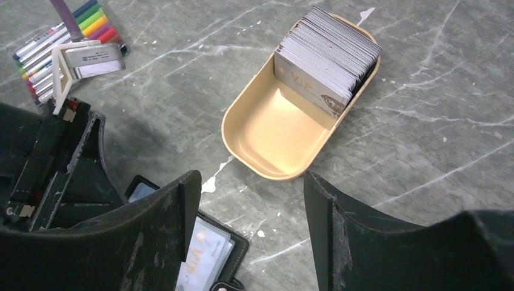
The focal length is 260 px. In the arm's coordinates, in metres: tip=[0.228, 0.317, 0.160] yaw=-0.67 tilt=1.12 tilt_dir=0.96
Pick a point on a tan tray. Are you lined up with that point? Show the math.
Tan tray: pixel (277, 130)
Where the gripper would land if it went straight down: (272, 193)
Error right in the picture ≈ 0.006 m
Error up in the picture ≈ 0.073 m
Picture right, in the arm's axes = (cos(yaw), sin(yaw)) = (cos(-0.67), sin(-0.67)) = (0.784, -0.621)
Picture up, in the arm's axes = (-sin(yaw), cos(yaw)) = (0.621, 0.784)
Move = error right · picture right + error up · picture up = 0.006 · (0.784, -0.621) + 0.073 · (0.621, 0.784) = (0.050, 0.054) m
New position = tip + move = (0.228, 0.317) + (0.050, 0.054) = (0.278, 0.371) m
Distance to move = √(0.050² + 0.054²) = 0.074 m
Lined up (within 0.02 m)? 0.074 ≥ 0.02, so no
